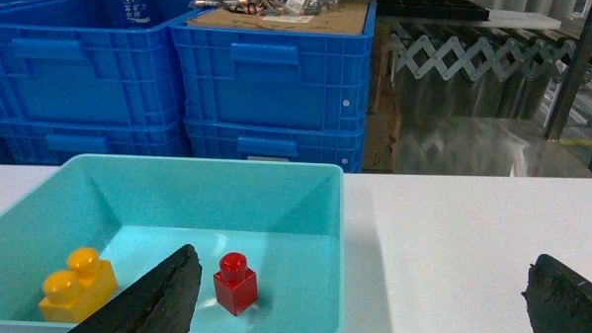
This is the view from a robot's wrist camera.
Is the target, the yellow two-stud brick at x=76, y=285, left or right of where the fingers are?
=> left
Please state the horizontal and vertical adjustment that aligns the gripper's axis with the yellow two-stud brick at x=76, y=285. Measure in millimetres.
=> left by 229mm, down by 188mm
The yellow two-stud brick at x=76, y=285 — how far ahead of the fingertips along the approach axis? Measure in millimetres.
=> around 176mm
